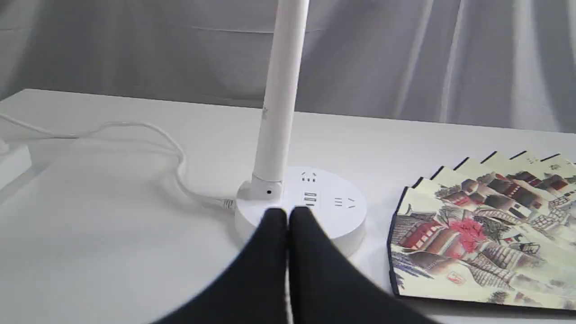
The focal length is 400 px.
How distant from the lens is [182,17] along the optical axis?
1.281 m

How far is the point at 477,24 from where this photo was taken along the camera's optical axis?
47.63 inches

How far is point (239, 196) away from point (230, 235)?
0.043 meters

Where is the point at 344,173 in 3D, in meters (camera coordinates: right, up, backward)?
(0.085, -0.050, -0.566)

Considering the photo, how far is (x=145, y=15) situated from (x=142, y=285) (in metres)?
1.094

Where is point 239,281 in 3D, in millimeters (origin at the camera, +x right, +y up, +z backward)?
(-8, -27, -76)

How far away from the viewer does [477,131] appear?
0.726 m

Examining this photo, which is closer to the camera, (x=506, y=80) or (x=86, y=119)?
(x=86, y=119)

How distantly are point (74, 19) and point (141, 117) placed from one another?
0.779m

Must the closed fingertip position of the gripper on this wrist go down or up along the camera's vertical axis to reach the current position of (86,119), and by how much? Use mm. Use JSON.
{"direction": "up", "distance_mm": 62}

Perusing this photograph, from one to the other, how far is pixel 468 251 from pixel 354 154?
0.763 ft

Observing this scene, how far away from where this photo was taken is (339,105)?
1.321 m

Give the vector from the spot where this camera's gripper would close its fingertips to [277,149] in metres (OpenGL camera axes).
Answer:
(-0.008, 0.019, -0.290)

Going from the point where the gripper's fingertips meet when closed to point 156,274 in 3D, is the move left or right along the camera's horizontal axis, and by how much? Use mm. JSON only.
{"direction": "left", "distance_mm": 119}

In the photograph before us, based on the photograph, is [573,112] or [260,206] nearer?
[260,206]

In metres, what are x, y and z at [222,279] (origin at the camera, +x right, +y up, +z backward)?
(-0.012, -0.027, -0.077)

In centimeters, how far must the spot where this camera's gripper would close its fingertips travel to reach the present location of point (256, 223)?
29.1

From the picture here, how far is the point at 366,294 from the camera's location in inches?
2.78

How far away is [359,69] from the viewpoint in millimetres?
1276

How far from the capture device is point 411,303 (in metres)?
0.364

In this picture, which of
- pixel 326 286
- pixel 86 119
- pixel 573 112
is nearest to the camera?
pixel 326 286

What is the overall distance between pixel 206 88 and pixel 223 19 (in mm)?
235

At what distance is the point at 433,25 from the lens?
1221 millimetres

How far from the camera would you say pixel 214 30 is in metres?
1.293

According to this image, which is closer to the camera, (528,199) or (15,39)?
(528,199)

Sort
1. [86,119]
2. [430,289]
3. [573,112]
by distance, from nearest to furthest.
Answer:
[430,289], [86,119], [573,112]

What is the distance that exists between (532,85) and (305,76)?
686 millimetres
